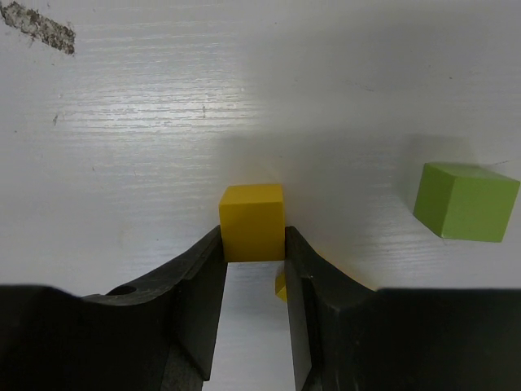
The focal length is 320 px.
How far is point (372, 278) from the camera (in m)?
0.156
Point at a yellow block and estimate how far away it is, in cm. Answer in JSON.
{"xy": [252, 221], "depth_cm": 12.3}
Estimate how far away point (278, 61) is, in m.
0.129
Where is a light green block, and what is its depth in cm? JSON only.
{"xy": [466, 200], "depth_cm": 11.7}
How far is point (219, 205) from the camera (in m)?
0.123
